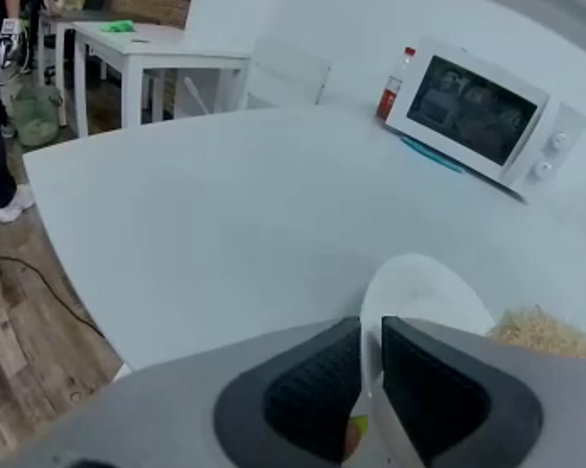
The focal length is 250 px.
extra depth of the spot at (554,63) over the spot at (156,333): 32.8 centimetres.
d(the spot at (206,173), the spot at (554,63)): 114.7 centimetres.
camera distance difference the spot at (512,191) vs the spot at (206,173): 22.6 centimetres.
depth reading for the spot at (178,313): 14.7 centimetres.
